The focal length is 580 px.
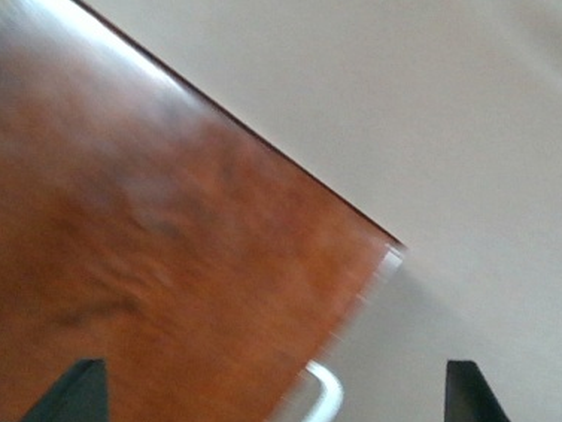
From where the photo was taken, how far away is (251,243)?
1.045ft

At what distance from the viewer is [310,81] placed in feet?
1.73

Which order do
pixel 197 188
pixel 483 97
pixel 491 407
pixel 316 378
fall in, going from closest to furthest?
1. pixel 491 407
2. pixel 197 188
3. pixel 316 378
4. pixel 483 97

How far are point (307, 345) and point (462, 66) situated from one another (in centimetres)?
33.0

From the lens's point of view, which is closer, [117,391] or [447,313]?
[117,391]

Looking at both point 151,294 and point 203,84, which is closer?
point 151,294

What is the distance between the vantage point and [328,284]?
0.32m

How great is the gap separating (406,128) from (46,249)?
1.087 ft

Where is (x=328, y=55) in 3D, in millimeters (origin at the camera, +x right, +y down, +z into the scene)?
(44, -144, 526)

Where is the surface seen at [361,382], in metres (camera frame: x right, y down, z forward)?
(0.073, 0.155, 0.531)

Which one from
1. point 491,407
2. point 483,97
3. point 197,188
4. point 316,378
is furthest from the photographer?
point 483,97

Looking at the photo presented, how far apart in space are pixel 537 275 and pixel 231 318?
1.100ft

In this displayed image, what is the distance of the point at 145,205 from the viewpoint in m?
0.32

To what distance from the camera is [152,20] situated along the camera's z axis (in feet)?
1.74

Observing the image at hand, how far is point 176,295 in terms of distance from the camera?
0.32 m

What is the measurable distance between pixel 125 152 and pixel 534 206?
381mm

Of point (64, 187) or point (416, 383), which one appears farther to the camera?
point (416, 383)

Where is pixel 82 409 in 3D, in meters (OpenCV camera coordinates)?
(-0.047, 0.047, 0.143)

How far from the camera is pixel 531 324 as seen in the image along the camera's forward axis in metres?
0.53

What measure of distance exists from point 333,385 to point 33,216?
20.8 cm

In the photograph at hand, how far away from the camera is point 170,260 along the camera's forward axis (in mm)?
320

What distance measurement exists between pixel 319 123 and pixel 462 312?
0.22 m

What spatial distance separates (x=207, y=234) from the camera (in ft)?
1.05
